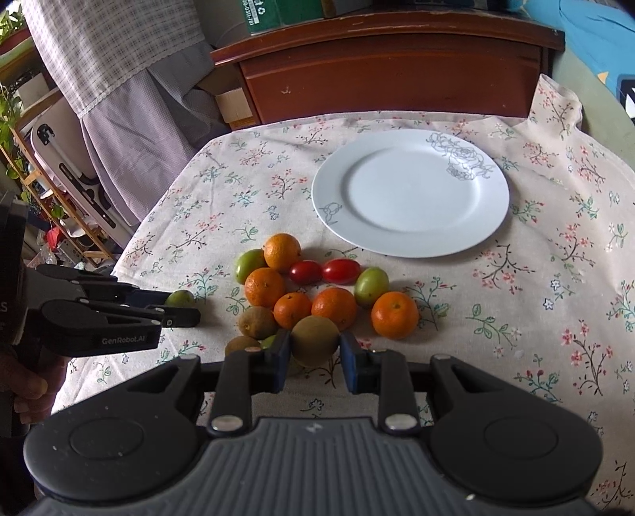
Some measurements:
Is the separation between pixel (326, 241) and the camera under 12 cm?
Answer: Nope
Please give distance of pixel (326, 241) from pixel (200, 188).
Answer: About 235 mm, straight-line.
